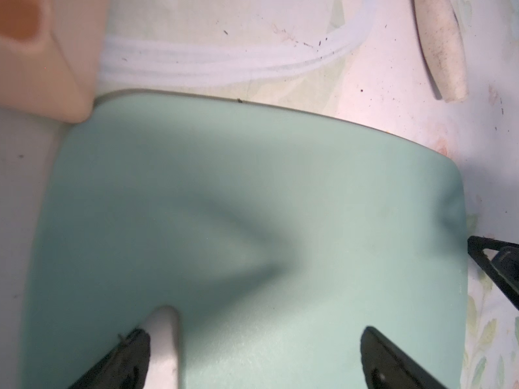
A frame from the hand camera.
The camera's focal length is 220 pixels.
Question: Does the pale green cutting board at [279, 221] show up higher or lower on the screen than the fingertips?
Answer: higher

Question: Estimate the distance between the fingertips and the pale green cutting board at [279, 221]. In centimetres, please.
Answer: 5.2 cm

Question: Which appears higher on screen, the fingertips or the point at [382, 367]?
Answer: the fingertips

